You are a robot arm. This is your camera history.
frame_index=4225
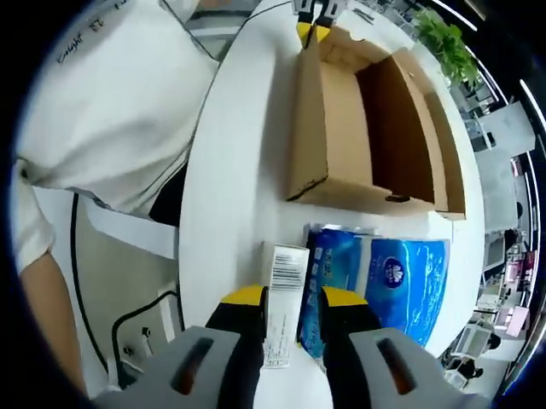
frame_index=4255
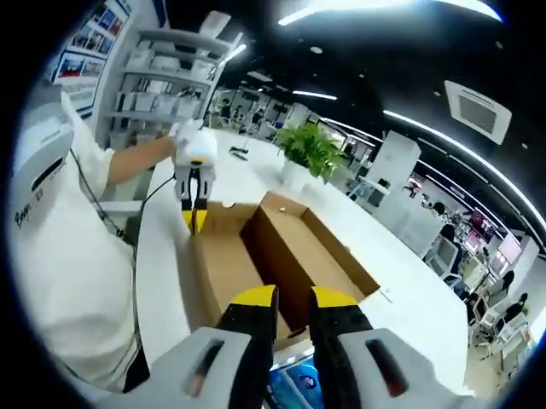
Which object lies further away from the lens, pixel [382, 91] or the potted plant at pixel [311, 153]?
pixel [382, 91]

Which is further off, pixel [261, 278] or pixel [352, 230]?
pixel [352, 230]

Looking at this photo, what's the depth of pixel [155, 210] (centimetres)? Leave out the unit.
36.0

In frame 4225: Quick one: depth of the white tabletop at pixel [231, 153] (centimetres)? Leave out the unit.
18.7

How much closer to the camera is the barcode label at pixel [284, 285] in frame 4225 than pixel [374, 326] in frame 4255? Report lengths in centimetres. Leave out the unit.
18.6

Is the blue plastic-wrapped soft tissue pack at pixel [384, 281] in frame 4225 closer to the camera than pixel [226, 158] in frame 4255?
Yes

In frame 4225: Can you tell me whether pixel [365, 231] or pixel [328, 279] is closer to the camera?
pixel [328, 279]

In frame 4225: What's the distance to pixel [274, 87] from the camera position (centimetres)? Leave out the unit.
21.5

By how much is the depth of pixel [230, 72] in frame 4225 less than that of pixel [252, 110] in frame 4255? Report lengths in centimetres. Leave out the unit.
494.1

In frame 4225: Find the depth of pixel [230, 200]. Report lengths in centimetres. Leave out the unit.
18.1

